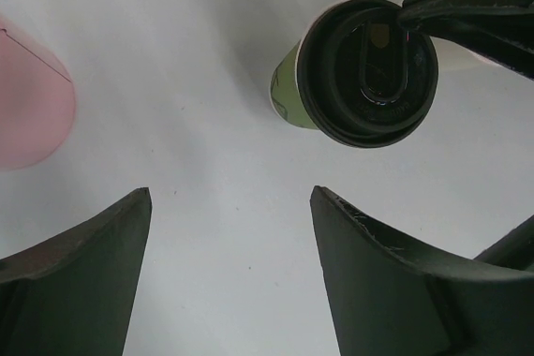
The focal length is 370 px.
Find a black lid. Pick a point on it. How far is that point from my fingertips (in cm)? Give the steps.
Where the fingertips would meet: pixel (232, 192), depth ≈ 14.9 cm
Black lid: pixel (366, 71), depth ≈ 21.2 cm
Forward = object depth − fingertip depth = 21.2 − 14.9 = 6.3 cm
Right of the fingertips ≈ 7.7 cm
Down from the fingertips ≈ -6.3 cm
Distance = √(forward² + right² + down²) = √(6.3² + 7.7² + (-6.3)²) = 11.8 cm
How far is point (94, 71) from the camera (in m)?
0.30
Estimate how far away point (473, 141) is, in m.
0.37
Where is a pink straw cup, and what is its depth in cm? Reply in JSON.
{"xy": [19, 118], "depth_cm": 19.1}
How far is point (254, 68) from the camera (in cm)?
32.5
